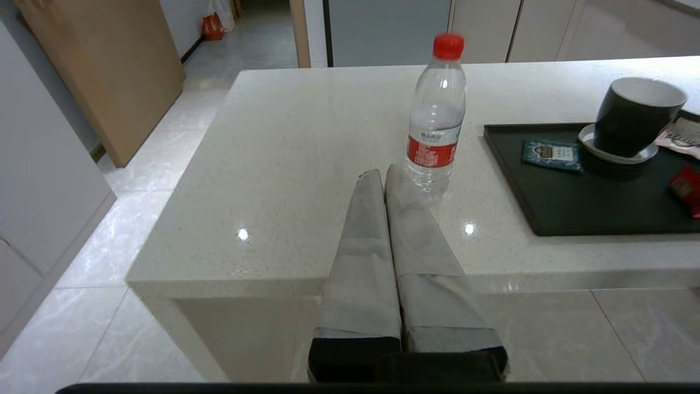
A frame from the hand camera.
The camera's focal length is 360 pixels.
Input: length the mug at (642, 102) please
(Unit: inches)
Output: 4.4 inches.
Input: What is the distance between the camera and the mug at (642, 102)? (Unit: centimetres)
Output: 47.1 centimetres.
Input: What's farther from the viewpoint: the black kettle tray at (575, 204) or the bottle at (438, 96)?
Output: The black kettle tray.
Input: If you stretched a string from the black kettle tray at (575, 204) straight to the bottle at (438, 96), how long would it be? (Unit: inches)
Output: 9.8 inches.
